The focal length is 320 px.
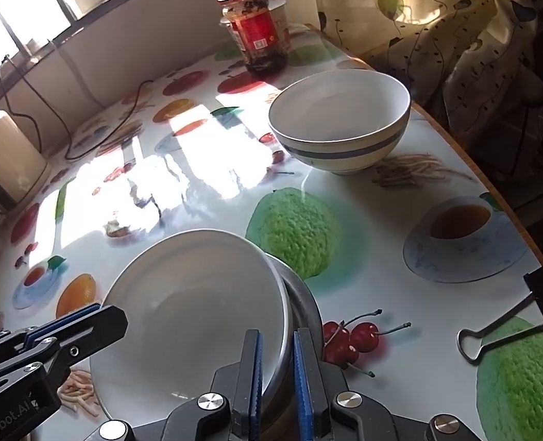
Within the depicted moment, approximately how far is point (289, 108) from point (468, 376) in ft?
0.786

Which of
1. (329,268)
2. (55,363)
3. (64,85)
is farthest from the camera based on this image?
(64,85)

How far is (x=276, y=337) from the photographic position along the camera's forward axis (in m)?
0.131

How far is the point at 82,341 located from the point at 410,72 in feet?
1.857

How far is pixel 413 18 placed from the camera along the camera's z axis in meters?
0.405

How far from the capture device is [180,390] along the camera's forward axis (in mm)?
142

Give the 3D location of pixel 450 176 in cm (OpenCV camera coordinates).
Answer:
(14.4, -3.9, 22.6)

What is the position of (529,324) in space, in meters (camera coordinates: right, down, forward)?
(0.159, 0.058, 0.139)

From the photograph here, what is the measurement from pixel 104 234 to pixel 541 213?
2.681 feet

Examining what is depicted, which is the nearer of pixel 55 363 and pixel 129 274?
pixel 55 363

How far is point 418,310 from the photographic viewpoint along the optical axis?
17.3 cm

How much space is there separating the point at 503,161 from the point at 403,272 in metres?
0.524

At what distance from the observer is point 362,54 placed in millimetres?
521

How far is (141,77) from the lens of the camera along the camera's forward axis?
2.025 feet

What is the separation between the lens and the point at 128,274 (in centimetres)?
16.7

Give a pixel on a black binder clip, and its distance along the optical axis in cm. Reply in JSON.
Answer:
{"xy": [515, 324], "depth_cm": 14.3}

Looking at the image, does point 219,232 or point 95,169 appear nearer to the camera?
point 219,232

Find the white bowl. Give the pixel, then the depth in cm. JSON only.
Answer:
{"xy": [190, 313], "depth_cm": 16.4}

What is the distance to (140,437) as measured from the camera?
61mm
